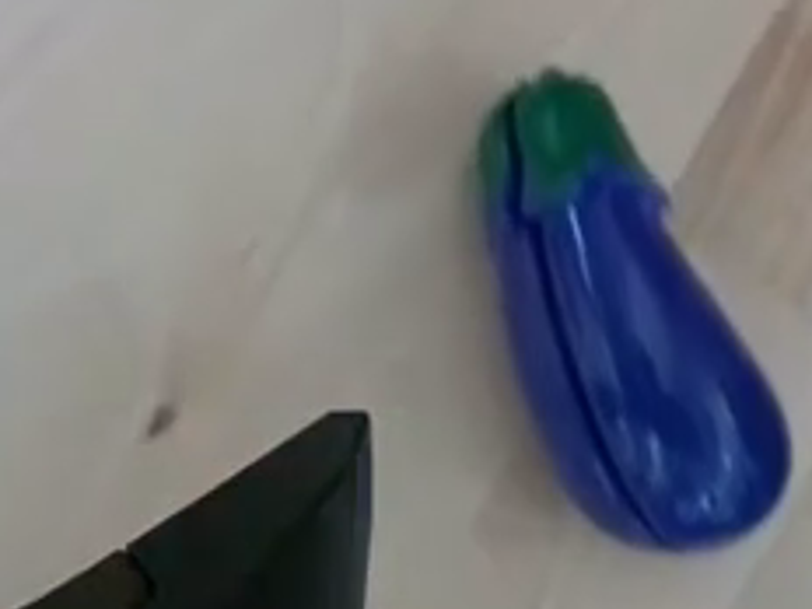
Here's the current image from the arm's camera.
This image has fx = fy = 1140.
Hey, how wide's the blue-purple toy eggplant at (652, 400)? I need it in millimeters. Just the number. 29
How long is the blue-purple toy eggplant at (652, 400), as best you can tell? I need it in millimeters. Just the number. 70
